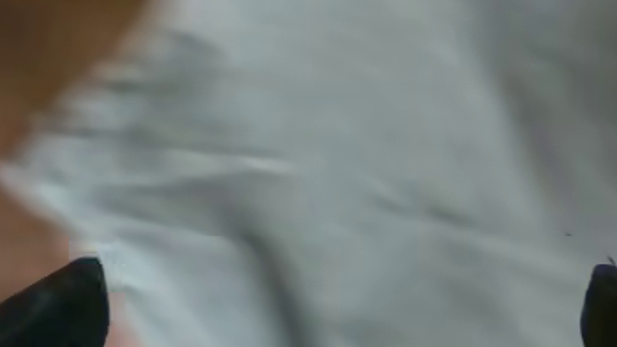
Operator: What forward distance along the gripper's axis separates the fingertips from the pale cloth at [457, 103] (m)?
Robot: Measured along the approach axis, the fingertips are short of the pale cloth at [457, 103] by 0.175 m.
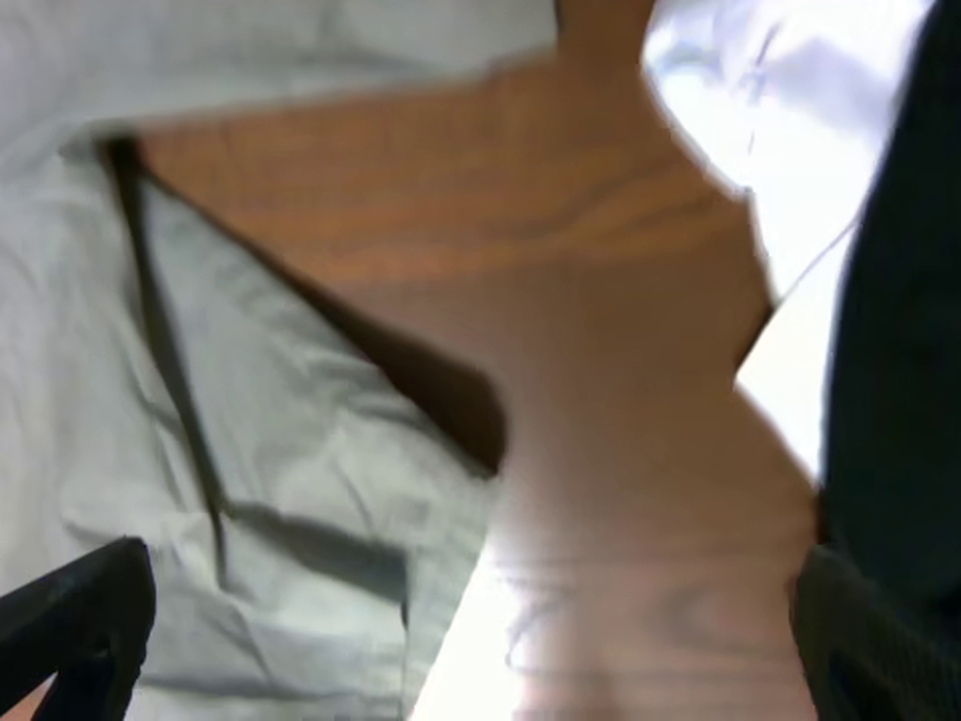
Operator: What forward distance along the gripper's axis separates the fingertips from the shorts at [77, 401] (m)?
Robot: Measured along the approach axis, the fingertips are short of the shorts at [77, 401] by 0.240 m.
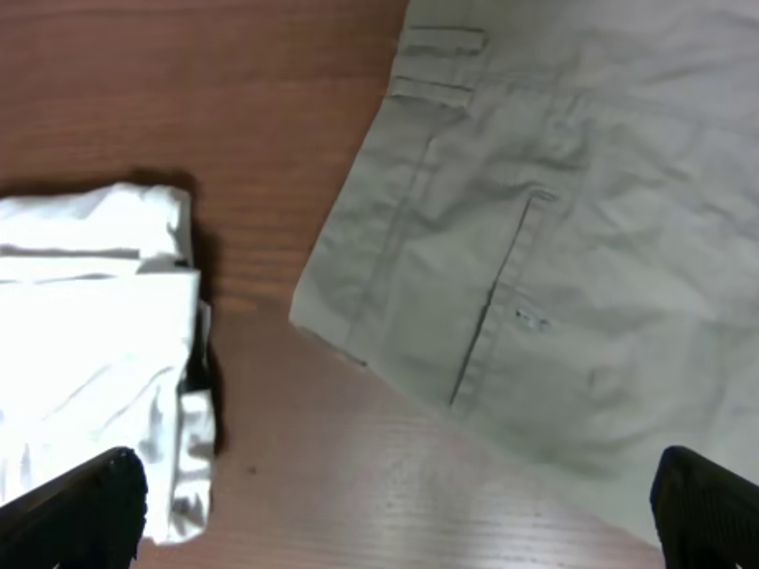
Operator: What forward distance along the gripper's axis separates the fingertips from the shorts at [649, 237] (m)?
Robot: Measured along the approach axis, the fingertips are short of the shorts at [649, 237] by 0.226 m.
